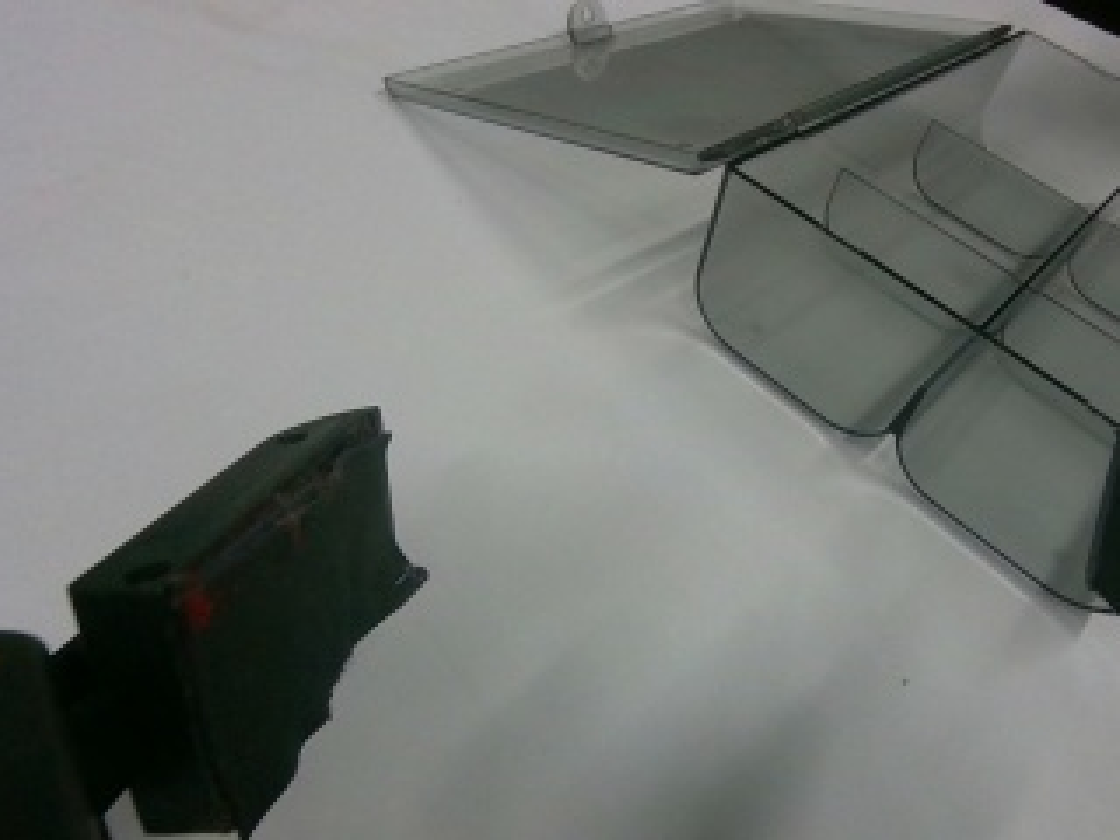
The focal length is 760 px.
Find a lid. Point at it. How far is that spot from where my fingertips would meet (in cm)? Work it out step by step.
Where the fingertips would meet: pixel (737, 471), depth: about 11.4 cm
Lid: pixel (684, 85), depth: about 28.2 cm
Forward = object depth - fingertip depth = 28.2 - 11.4 = 16.8 cm
Right of the fingertips: about -0.5 cm
Down from the fingertips: about -13.2 cm
Straight-line distance = sqrt(forward^2 + right^2 + down^2) = sqrt(16.8^2 + (-0.5)^2 + (-13.2)^2) = 21.4 cm
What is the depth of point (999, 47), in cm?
25.2
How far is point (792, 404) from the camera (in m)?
0.184
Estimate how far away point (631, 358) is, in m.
0.183
